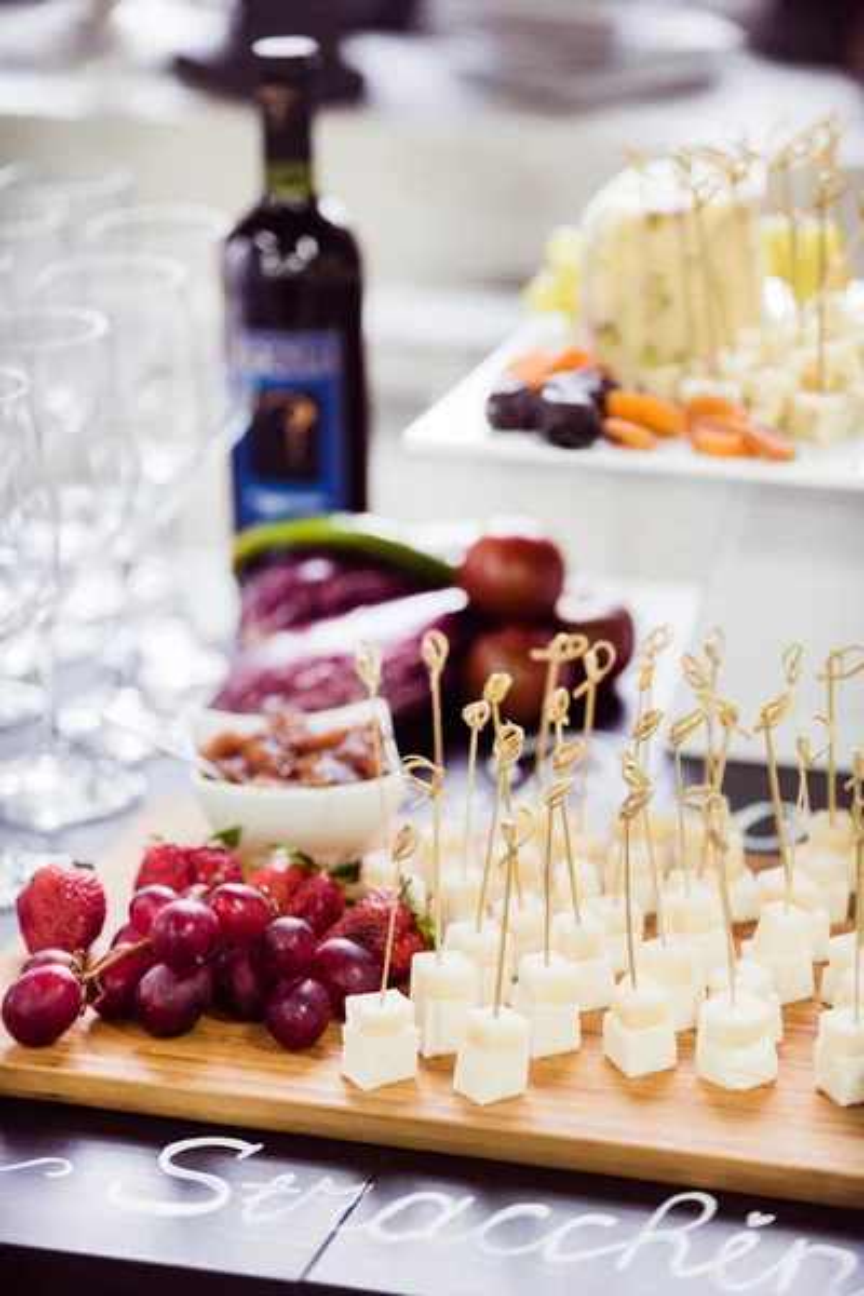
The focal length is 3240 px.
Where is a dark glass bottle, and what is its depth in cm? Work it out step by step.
Position in the image: (294, 318)
Opposite edges: (286, 37), (303, 513)
Span in the image = √((303 - 286)² + (513 - 37)²) = 476 px
Physical span ≈ 23.3 cm
Depth = focal length · physical span / span in the image = 3240 · 23.3 / 476 = 158.6 cm
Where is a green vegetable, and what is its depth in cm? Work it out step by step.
Position in the image: (346, 543)
Opposite edges: (243, 532), (454, 571)
Span in the image = √((454 - 243)² + (571 - 532)²) = 215 px
Physical span ≈ 10.6 cm
Depth = focal length · physical span / span in the image = 3240 · 10.6 / 215 = 159.7 cm
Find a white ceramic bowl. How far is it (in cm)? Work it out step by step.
Position in the image: (297, 804)
Opposite edges: (193, 780), (400, 802)
Span in the image = √((400 - 193)² + (802 - 780)²) = 208 px
Physical span ≈ 8.7 cm
Depth = focal length · physical span / span in the image = 3240 · 8.7 / 208 = 135.5 cm
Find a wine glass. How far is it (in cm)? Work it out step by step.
Position in the image: (150, 435)
Opposite edges: (124, 759), (141, 258)
Span in the image = √((141 - 124)² + (759 - 258)²) = 501 px
Physical span ≈ 22.7 cm
Depth = focal length · physical span / span in the image = 3240 · 22.7 / 501 = 146.8 cm
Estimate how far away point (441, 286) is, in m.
2.044
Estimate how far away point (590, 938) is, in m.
1.257
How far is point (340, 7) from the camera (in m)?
1.917
